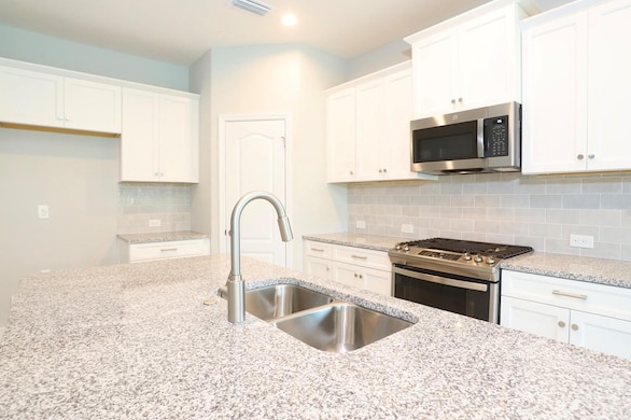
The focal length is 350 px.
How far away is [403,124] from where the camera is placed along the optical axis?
2.98 m

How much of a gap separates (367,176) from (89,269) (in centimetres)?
228

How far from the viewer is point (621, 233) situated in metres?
2.07

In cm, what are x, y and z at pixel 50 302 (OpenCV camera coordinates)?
(-94, 33, 126)

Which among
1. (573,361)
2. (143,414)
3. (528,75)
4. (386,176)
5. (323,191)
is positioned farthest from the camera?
(323,191)

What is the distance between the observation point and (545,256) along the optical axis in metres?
2.22

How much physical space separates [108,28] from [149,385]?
3390mm

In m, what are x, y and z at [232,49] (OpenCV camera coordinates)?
(-0.82, -1.59, 3.51)

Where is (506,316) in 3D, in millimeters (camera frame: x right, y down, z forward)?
(1095, 607, 2012)

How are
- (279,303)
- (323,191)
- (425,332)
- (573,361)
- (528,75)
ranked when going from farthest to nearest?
(323,191), (528,75), (279,303), (425,332), (573,361)

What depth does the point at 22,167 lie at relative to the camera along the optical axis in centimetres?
320

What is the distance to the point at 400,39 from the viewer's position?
3.37 meters

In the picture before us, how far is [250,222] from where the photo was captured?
3488 millimetres

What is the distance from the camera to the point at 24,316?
1.12 meters

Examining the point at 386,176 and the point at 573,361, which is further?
the point at 386,176

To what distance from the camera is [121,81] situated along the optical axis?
329 centimetres

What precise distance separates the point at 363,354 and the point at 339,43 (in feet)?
10.8

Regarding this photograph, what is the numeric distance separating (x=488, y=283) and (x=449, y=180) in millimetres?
1155

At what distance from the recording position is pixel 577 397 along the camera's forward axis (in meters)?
0.65

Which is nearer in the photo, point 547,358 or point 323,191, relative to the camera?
point 547,358

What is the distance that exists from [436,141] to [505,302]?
1.21 metres

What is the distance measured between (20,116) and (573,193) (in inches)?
162

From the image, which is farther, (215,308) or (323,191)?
(323,191)
